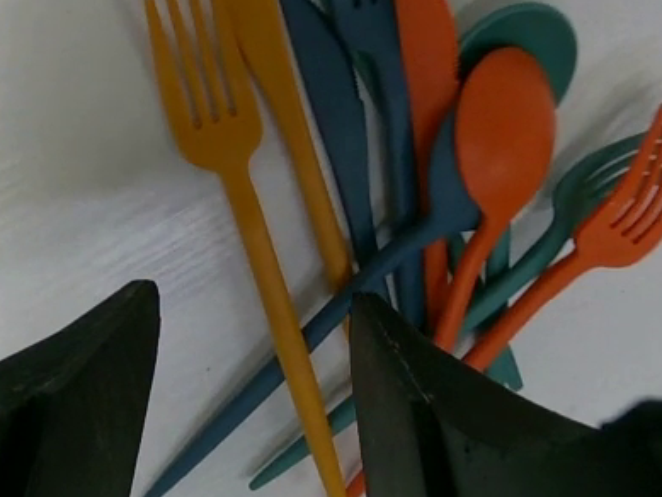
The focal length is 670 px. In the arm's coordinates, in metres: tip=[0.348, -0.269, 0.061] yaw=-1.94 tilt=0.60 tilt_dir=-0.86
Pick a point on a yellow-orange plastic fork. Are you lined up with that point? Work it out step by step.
Yellow-orange plastic fork: pixel (215, 133)
Spot straight below the gripper: (211, 233)
Gap right in the picture ≈ 0.001 m
Gap up in the picture ≈ 0.029 m
Picture right, in the arm's axes = (cos(yaw), sin(yaw)) = (cos(-1.94), sin(-1.94)) = (-0.361, -0.933)
Picture up, in the arm's axes = (-sin(yaw), cos(yaw)) = (0.933, -0.361)
Move = gap right × picture right + gap up × picture up = 0.001 × (-0.361, -0.933) + 0.029 × (0.933, -0.361) = (0.027, -0.011) m
Goal = tip + move = (0.348, -0.269) + (0.027, -0.011) = (0.375, -0.280) m
Length of the move = √(0.027² + (-0.011)²) = 0.029 m
Lined up (within 0.02 m)? 0.029 ≥ 0.02, so no
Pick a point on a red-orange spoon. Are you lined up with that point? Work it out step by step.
Red-orange spoon: pixel (502, 133)
Spot straight below the gripper: (211, 233)
Gap right in the picture ≈ 0.070 m
Gap up in the picture ≈ 0.030 m
Picture right, in the arm's axes = (cos(yaw), sin(yaw)) = (cos(-1.94), sin(-1.94)) = (-0.361, -0.933)
Picture up, in the arm's axes = (-sin(yaw), cos(yaw)) = (0.933, -0.361)
Move = gap right × picture right + gap up × picture up = 0.070 × (-0.361, -0.933) + 0.030 × (0.933, -0.361) = (0.003, -0.076) m
Goal = tip + move = (0.348, -0.269) + (0.003, -0.076) = (0.351, -0.345) m
Length of the move = √(0.003² + (-0.076)²) = 0.076 m
Lined up (within 0.02 m)? 0.076 ≥ 0.02, so no
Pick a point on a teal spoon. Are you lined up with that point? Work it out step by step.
Teal spoon: pixel (547, 28)
Spot straight below the gripper: (211, 233)
Gap right in the picture ≈ 0.089 m
Gap up in the picture ≈ 0.055 m
Picture right, in the arm's axes = (cos(yaw), sin(yaw)) = (cos(-1.94), sin(-1.94)) = (-0.361, -0.933)
Picture up, in the arm's axes = (-sin(yaw), cos(yaw)) = (0.933, -0.361)
Move = gap right × picture right + gap up × picture up = 0.089 × (-0.361, -0.933) + 0.055 × (0.933, -0.361) = (0.019, -0.103) m
Goal = tip + move = (0.348, -0.269) + (0.019, -0.103) = (0.367, -0.372) m
Length of the move = √(0.019² + (-0.103)²) = 0.105 m
Lined up (within 0.02 m)? 0.105 ≥ 0.02, so no
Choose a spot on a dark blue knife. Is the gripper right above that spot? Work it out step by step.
Dark blue knife: pixel (329, 99)
Spot straight below the gripper: (211, 233)
Gap right in the picture ≈ 0.031 m
Gap up in the picture ≈ 0.037 m
Picture right, in the arm's axes = (cos(yaw), sin(yaw)) = (cos(-1.94), sin(-1.94)) = (-0.361, -0.933)
Picture up, in the arm's axes = (-sin(yaw), cos(yaw)) = (0.933, -0.361)
Move = gap right × picture right + gap up × picture up = 0.031 × (-0.361, -0.933) + 0.037 × (0.933, -0.361) = (0.023, -0.042) m
Goal = tip + move = (0.348, -0.269) + (0.023, -0.042) = (0.371, -0.311) m
Length of the move = √(0.023² + (-0.042)²) = 0.048 m
Lined up (within 0.02 m)? 0.048 ≥ 0.02, so no
